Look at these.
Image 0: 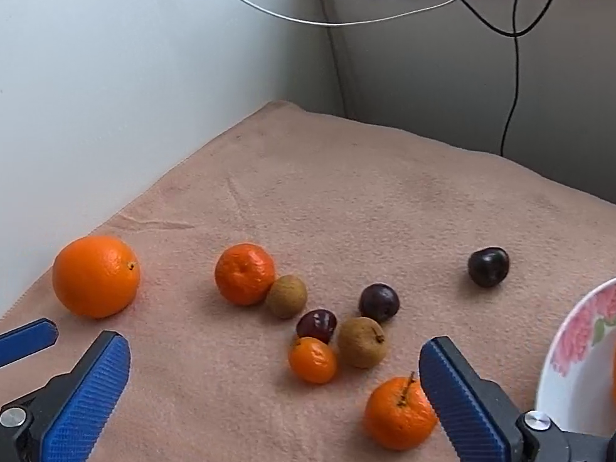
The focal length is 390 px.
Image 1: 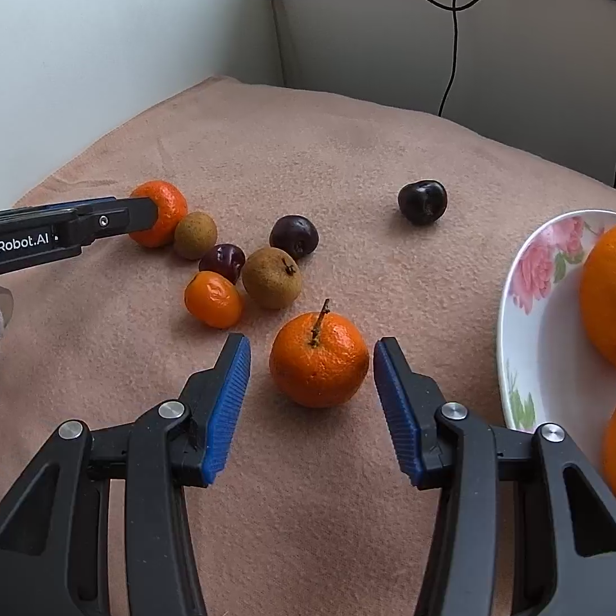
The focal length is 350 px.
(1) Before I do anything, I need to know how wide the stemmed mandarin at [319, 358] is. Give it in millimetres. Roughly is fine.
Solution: About 37 mm across.
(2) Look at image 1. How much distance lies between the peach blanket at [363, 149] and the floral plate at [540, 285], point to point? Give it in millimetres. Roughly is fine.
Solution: I'd say 161 mm.
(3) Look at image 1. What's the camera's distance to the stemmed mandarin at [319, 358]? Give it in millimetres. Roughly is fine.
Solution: 116 mm from the camera.
